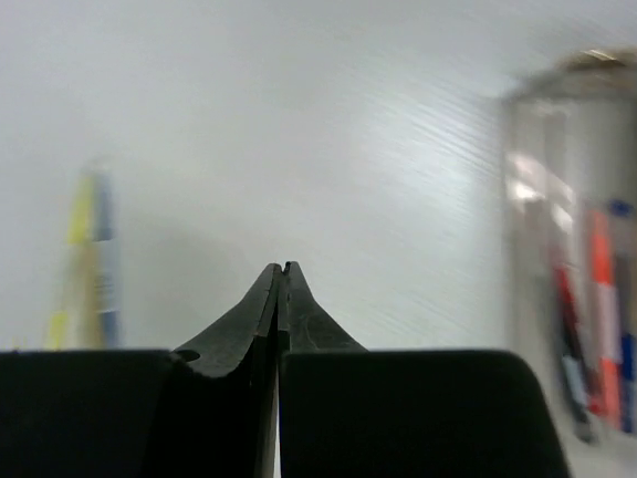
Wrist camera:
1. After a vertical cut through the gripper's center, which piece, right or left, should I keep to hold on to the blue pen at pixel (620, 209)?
right
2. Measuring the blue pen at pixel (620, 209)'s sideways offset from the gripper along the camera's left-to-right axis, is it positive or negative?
positive
